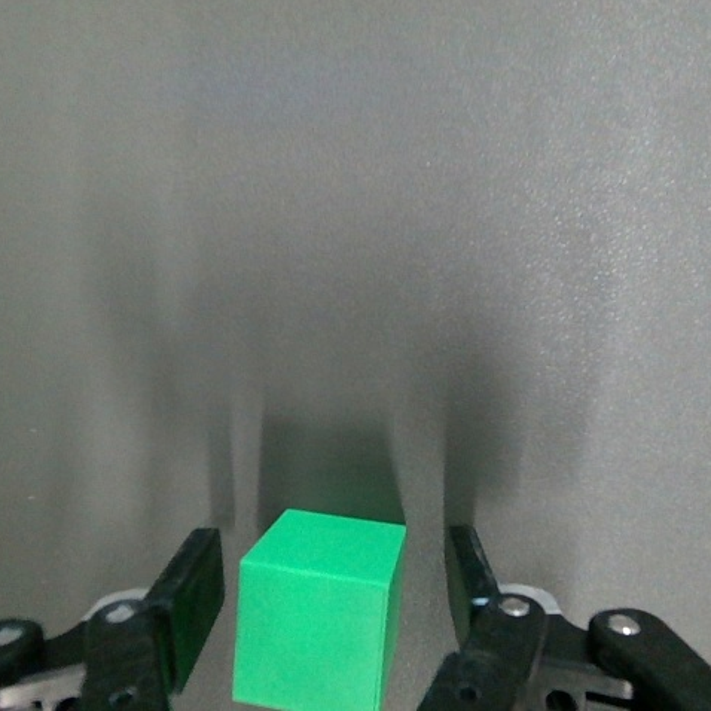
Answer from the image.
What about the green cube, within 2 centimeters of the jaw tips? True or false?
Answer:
false
